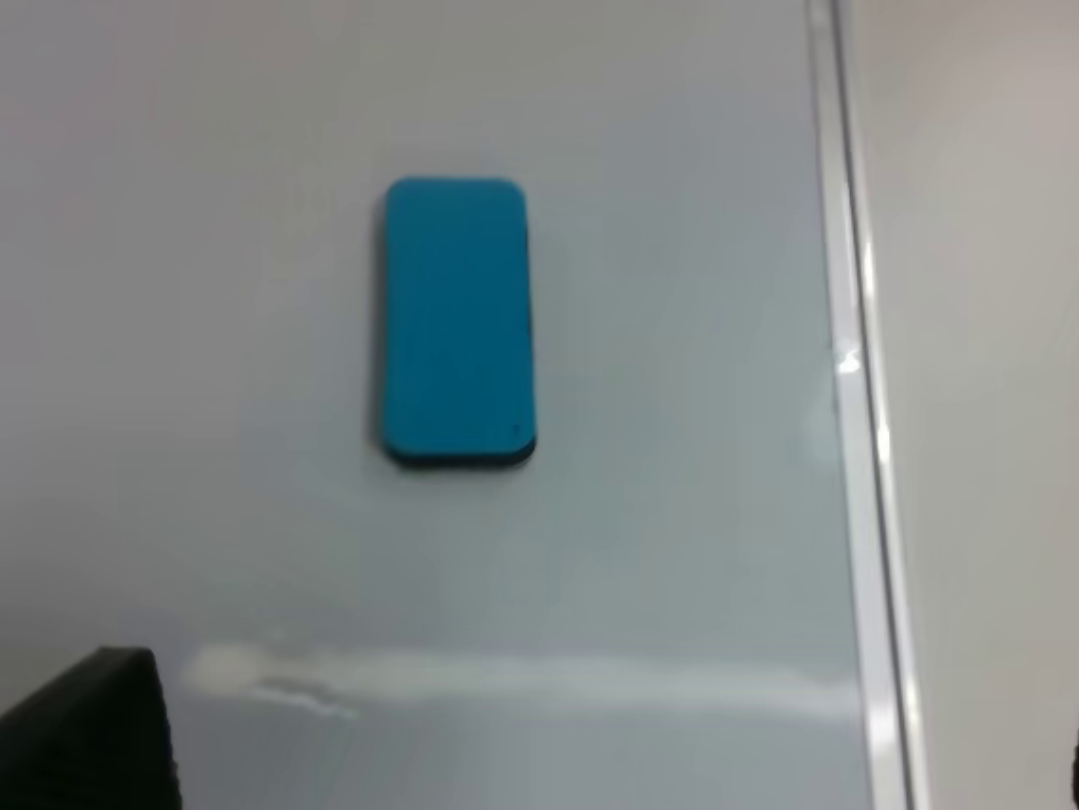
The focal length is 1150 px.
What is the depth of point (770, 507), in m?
0.41
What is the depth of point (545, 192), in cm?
46.4
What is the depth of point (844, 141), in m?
0.49
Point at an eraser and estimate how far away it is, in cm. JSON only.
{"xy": [456, 319], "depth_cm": 40.4}
